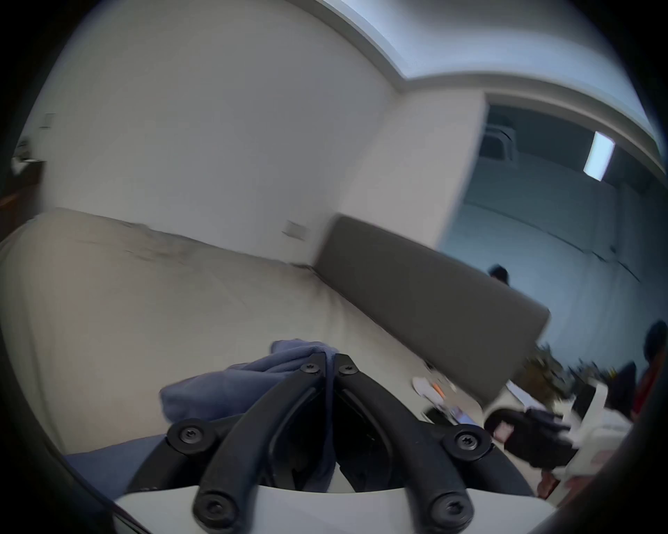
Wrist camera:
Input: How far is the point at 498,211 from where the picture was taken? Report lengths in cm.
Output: 358.4 cm.
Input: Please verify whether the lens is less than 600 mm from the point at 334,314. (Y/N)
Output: N.
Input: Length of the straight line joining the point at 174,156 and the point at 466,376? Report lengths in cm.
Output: 180.7 cm.
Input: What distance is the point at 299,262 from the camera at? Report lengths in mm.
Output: 1528 mm.
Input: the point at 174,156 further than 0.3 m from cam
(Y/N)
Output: Y.
